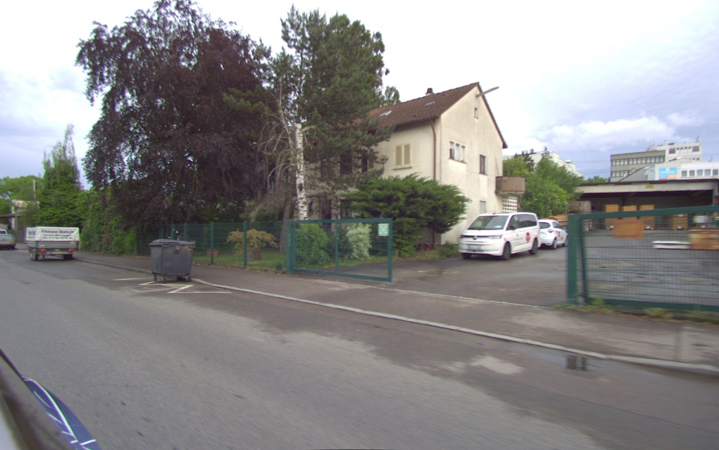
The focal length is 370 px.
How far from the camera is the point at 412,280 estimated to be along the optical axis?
1013cm

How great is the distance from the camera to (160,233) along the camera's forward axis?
1873 centimetres

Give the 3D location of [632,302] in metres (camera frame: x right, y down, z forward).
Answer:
(4.76, 1.31, 6.38)

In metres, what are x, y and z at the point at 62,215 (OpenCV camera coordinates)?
(-26.88, -0.79, 34.43)

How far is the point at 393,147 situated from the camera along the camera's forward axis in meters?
20.7

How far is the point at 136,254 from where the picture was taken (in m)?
20.7

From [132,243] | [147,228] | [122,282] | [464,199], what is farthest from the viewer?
[132,243]

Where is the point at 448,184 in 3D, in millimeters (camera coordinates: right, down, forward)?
(4865, -1988, 19336)

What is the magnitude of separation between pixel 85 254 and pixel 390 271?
939 inches

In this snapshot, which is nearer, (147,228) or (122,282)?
(122,282)

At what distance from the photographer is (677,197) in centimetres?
4180

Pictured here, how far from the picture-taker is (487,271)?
11530mm

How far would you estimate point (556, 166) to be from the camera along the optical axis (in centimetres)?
3835

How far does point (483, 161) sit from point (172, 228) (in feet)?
59.2

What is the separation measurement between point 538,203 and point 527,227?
13704mm

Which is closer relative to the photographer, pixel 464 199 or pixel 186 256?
pixel 186 256

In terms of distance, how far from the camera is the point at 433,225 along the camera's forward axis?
1688 cm

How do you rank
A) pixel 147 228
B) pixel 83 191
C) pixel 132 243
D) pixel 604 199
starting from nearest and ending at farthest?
pixel 147 228
pixel 132 243
pixel 83 191
pixel 604 199

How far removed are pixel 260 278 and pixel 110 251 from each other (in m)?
17.0

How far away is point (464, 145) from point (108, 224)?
22.4m

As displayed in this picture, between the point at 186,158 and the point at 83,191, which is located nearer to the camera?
the point at 186,158

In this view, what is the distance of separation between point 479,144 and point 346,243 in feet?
42.4

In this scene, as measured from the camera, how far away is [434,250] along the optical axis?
1862cm
